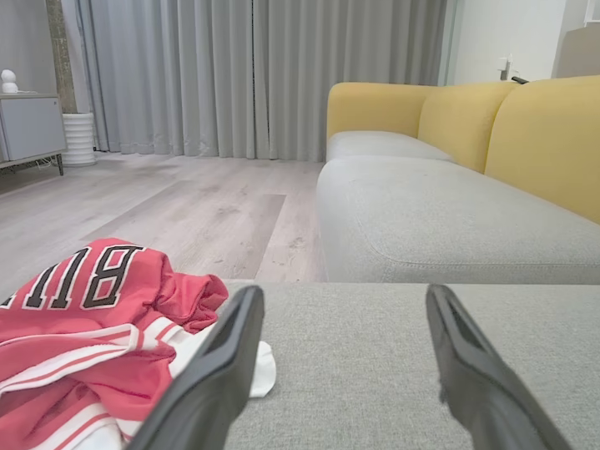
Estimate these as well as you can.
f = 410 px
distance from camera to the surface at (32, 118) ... 98.2 inches
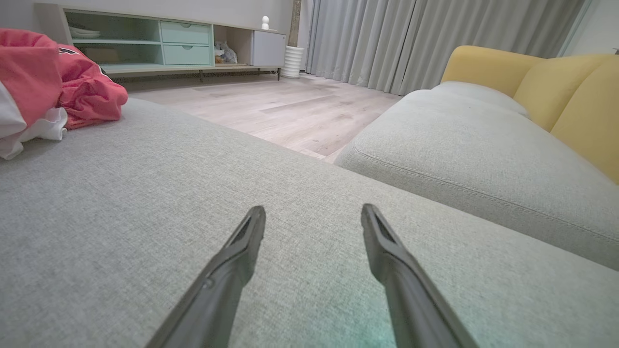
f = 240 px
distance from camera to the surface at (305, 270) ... 5.0 inches
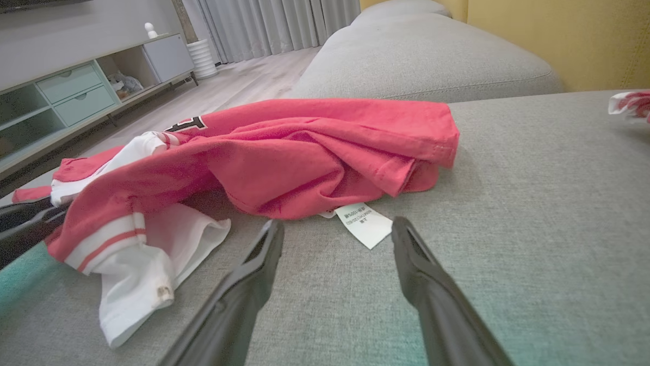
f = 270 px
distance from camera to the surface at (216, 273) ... 6.5 inches
